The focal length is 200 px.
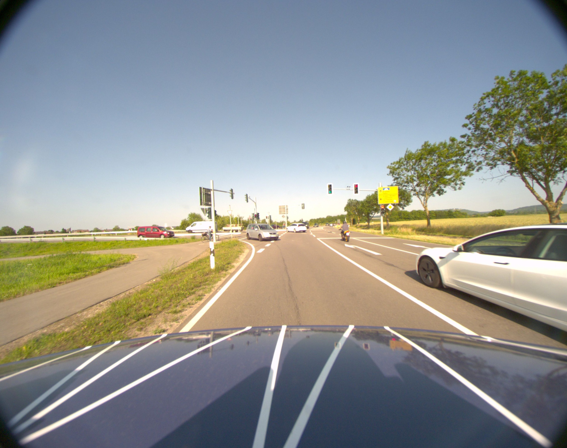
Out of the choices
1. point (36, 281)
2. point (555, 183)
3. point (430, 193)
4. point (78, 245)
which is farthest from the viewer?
point (430, 193)

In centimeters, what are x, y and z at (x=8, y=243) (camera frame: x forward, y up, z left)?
(2520, -220, 3491)

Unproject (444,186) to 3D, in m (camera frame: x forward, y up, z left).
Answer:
(26.16, 5.28, -20.98)

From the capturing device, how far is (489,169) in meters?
18.7

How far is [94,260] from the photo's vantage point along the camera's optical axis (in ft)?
41.2

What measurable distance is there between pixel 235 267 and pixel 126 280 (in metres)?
3.92

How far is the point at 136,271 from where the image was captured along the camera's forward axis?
349 inches

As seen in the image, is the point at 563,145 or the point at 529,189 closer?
the point at 563,145

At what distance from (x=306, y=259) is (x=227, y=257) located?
408 cm

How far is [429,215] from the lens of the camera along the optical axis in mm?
28330

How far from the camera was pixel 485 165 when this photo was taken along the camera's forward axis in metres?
17.4

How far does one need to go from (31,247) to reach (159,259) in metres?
25.2

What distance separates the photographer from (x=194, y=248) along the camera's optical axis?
53.0 feet

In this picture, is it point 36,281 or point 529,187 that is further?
point 529,187

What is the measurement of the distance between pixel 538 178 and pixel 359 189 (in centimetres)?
1351

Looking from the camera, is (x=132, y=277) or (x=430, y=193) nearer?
(x=132, y=277)

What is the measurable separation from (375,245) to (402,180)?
2034 centimetres

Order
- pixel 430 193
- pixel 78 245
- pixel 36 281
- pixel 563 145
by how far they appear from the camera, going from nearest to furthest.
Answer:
1. pixel 36 281
2. pixel 563 145
3. pixel 78 245
4. pixel 430 193

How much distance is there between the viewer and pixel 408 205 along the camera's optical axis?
4103 centimetres

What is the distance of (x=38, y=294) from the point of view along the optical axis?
6.24 m

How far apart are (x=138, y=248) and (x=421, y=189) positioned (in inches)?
1441

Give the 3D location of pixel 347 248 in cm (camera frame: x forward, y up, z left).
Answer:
(1217, -136, -383)

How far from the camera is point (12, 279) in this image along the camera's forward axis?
28.3 feet
